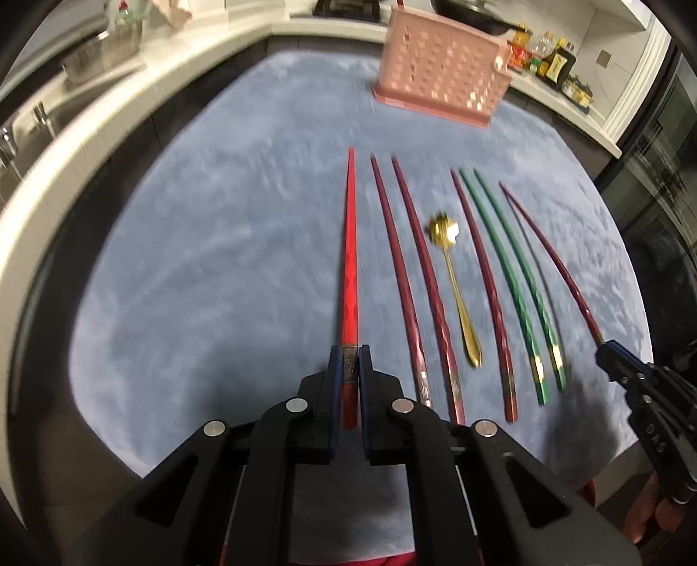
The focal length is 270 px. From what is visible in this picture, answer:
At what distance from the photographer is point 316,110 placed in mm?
278

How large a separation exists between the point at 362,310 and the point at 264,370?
0.071 meters

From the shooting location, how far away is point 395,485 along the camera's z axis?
0.124m

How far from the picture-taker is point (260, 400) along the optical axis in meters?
0.140

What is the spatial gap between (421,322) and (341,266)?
0.066 meters

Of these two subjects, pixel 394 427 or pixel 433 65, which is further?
pixel 433 65

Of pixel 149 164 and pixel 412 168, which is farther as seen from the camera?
pixel 149 164

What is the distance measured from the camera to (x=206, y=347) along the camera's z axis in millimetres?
148

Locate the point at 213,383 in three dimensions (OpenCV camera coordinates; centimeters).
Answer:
(-8.1, 6.0, 14.0)

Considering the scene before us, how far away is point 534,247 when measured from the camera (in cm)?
22.4

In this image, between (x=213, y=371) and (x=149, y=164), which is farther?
(x=149, y=164)

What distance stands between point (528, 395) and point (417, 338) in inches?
4.05

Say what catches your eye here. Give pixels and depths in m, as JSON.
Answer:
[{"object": "bright red chopstick", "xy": [350, 261], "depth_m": 0.176}, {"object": "gold flower-bowl spoon", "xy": [454, 283], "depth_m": 0.190}]

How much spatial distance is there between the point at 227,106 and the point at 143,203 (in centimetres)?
18.0

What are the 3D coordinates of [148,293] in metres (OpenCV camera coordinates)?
(-0.145, 0.008, 0.156)

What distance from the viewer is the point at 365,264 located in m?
0.188

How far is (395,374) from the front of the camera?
156mm

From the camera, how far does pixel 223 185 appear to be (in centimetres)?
20.7
